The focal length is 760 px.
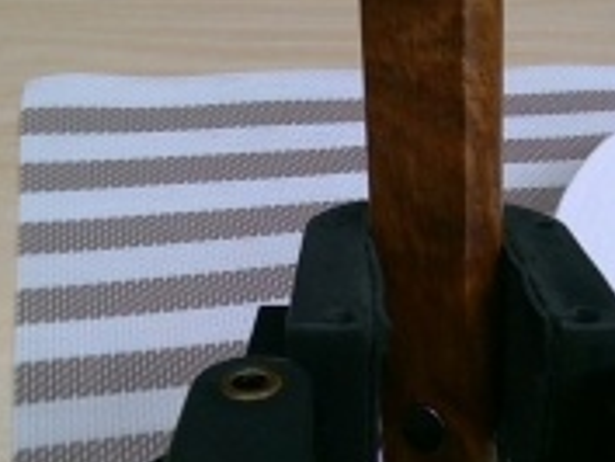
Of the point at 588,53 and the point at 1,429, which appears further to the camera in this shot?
the point at 588,53

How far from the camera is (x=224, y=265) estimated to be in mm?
219

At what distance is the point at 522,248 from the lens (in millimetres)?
89

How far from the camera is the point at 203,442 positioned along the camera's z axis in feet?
0.21

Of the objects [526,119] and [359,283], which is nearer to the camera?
[359,283]

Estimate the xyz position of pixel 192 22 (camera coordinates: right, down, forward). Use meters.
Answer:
(-0.042, -0.078, 0.285)

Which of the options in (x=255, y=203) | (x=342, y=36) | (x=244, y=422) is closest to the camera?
(x=244, y=422)

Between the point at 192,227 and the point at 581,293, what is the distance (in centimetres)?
16.0

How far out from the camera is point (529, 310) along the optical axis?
79mm

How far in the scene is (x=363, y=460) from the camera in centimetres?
7.8

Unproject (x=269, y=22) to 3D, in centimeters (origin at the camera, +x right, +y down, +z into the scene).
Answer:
(-1.4, -7.9, 29.0)

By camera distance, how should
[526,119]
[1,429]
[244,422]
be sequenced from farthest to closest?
1. [526,119]
2. [1,429]
3. [244,422]

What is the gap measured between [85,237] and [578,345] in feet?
0.57

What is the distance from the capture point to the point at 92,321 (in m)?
0.20

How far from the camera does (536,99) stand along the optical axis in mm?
278

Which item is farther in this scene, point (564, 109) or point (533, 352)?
point (564, 109)

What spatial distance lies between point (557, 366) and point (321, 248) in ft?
0.10

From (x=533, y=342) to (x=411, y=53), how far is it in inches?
1.35

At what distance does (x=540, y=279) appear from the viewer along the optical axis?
8.2 cm

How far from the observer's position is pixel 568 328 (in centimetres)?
7.3

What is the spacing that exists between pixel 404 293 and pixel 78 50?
214 mm

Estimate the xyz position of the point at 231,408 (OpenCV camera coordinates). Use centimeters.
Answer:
(-0.7, 1.6, 6.7)

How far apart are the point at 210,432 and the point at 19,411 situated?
0.14 meters
